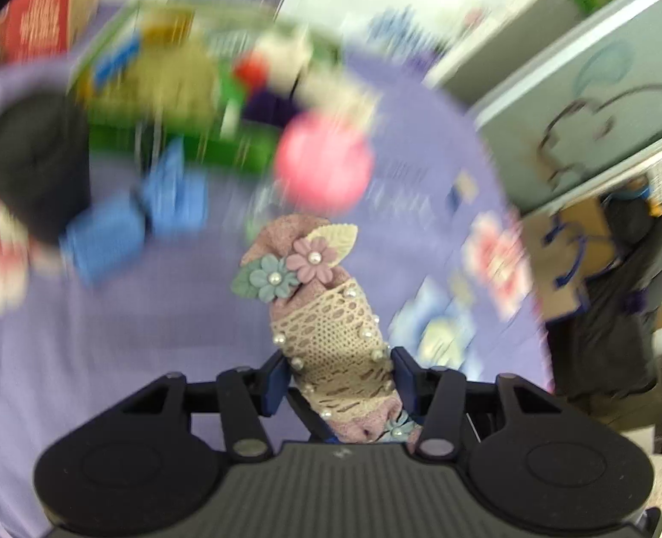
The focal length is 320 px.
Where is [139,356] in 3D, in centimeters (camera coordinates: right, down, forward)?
(-14.5, 6.4, 20.2)

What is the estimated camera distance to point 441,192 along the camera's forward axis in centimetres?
44.5

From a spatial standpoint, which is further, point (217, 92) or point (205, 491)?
point (217, 92)

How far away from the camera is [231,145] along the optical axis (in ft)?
0.803

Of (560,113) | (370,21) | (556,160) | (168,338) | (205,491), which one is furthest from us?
(556,160)

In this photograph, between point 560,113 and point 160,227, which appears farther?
point 560,113

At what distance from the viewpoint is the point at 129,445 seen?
0.052m

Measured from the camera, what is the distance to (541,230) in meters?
1.028

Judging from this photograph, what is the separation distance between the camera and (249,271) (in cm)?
14.7

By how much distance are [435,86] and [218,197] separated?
1.650 feet

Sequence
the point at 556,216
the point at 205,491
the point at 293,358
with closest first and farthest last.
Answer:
the point at 205,491
the point at 293,358
the point at 556,216

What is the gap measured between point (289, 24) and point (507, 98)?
1.649ft

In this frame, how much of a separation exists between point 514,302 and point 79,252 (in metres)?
0.552

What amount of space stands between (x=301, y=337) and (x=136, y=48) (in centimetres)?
25.3

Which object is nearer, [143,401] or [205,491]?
[205,491]

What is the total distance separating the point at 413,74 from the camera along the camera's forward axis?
1.586 ft

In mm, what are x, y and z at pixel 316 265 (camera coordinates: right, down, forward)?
(-6, -1, 138)

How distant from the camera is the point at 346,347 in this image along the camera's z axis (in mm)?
129

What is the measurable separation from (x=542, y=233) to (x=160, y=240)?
4.073ft

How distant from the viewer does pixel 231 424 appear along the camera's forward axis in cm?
6.7

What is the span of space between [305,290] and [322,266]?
0.013 meters

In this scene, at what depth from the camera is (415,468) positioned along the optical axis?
52mm

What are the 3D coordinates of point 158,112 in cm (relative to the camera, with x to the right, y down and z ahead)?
(-13.6, -12.3, 20.1)
